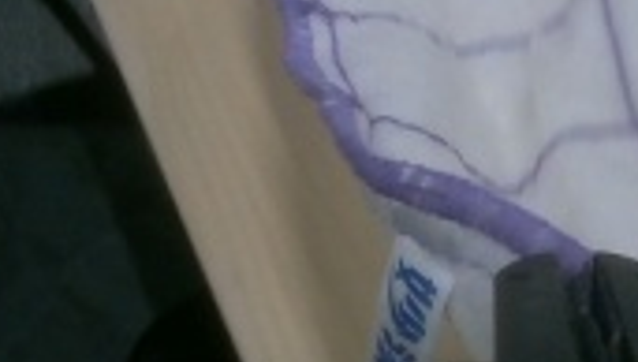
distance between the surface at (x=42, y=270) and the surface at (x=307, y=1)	13.3 centimetres.
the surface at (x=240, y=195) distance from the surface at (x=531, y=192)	6.7 centimetres.
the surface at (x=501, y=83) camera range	18.7 centimetres.
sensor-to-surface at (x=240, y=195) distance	19.6 centimetres.
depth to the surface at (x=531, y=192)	17.0 centimetres.
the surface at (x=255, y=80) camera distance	21.6 centimetres.
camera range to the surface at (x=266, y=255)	18.5 centimetres.
